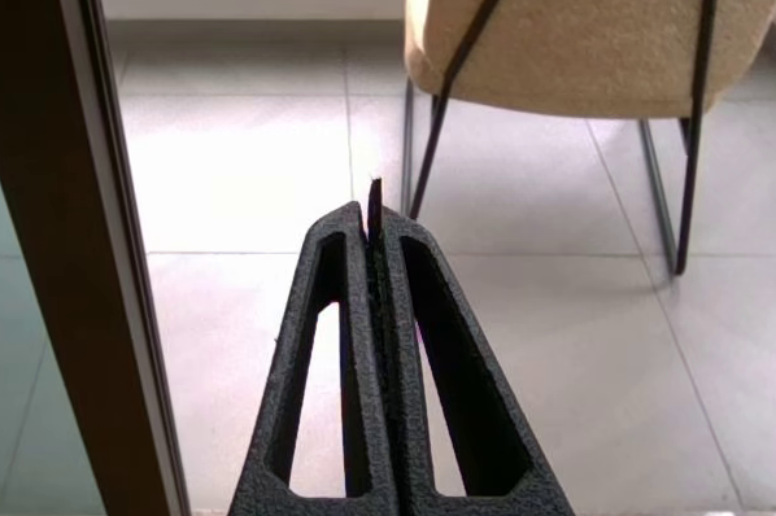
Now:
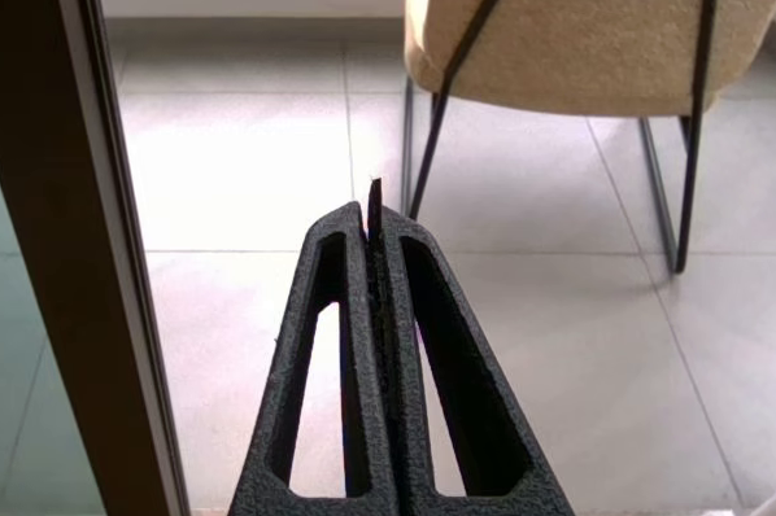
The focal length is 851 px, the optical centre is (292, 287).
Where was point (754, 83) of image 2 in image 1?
[754, 85]
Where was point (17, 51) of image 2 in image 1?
[18, 53]
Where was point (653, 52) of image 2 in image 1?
[653, 54]
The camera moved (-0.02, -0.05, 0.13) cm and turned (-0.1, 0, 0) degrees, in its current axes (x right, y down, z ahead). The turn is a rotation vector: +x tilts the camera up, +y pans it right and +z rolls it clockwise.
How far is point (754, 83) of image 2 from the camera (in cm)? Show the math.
Same point in image 1: (754, 85)
Lens distortion: too large to triangulate
Depth ≈ 209.2 cm
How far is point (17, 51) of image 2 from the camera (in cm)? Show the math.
Same point in image 1: (18, 53)
Lens distortion: small
Corrected for the turn = (18, 53) rotated by (0.1, 0, 0) degrees = (18, 51)
Parallax in x = 18 - 17 = 1 px, too small to triangulate
Depth ≈ 52.4 cm
